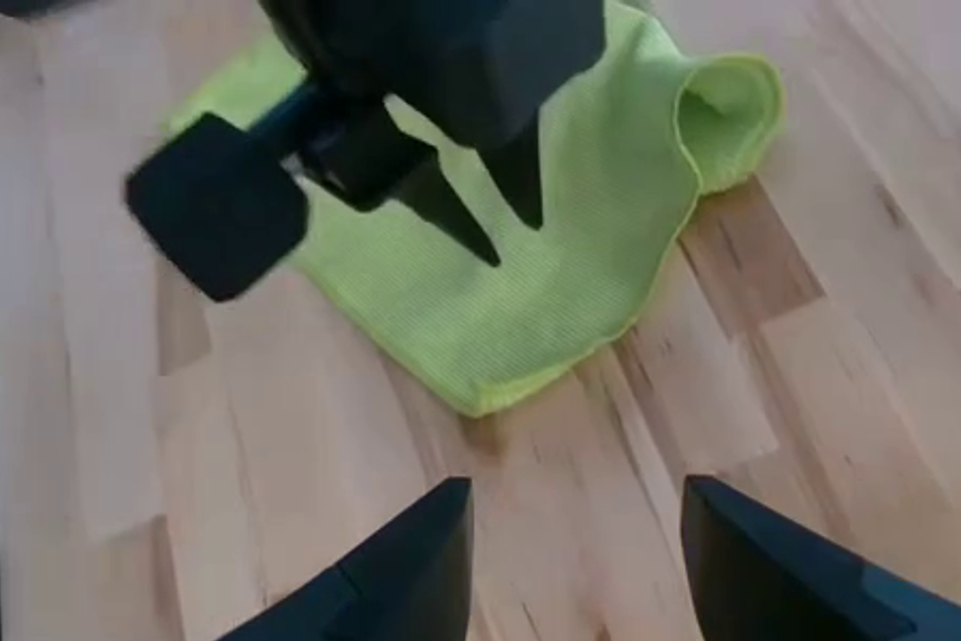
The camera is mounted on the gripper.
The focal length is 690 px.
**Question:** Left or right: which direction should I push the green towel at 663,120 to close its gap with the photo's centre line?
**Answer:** left

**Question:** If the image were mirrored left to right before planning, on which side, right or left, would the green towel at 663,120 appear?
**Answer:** left

